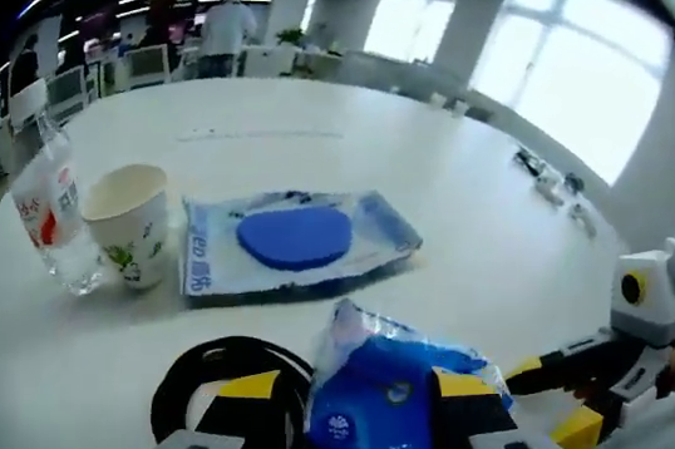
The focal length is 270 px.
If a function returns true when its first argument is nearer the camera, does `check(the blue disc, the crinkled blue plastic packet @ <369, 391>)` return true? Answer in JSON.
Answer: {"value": "no"}
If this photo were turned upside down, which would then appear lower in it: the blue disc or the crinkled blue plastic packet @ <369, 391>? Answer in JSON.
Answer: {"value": "the blue disc"}
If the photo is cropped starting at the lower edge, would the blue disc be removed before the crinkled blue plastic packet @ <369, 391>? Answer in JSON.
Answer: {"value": "no"}
